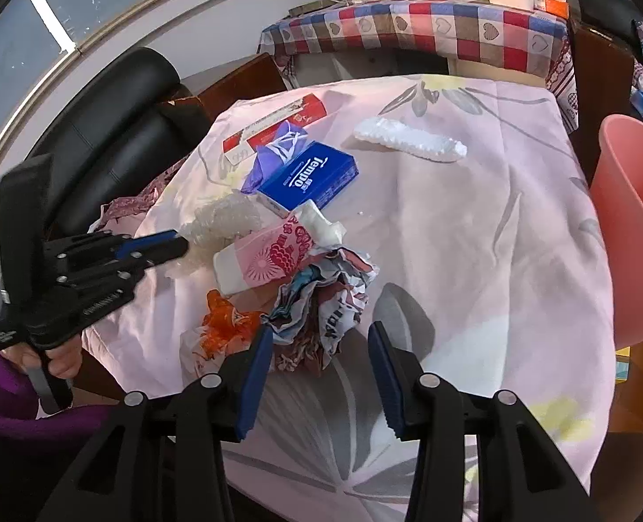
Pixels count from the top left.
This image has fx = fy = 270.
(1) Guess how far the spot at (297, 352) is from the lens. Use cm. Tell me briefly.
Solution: The depth of the spot at (297, 352) is 14.4 cm.
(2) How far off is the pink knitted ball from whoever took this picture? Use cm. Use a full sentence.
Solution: This image doesn't seem to have a pink knitted ball in it.
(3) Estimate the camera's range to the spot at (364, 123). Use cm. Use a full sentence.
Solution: The camera is separated from the spot at (364, 123) by 22.6 cm.
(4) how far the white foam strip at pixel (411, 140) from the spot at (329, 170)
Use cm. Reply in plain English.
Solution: Straight-line distance, the white foam strip at pixel (411, 140) to the spot at (329, 170): 7.9 cm.
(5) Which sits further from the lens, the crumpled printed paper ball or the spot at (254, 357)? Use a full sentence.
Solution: Checking the spot at (254, 357) against the crumpled printed paper ball, the farther from the camera turns out to be the crumpled printed paper ball.
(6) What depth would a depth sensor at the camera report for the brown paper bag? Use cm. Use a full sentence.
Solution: This image doesn't seem to have a brown paper bag in it.
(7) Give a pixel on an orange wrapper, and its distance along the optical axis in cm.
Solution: (227, 322), 14.9 cm
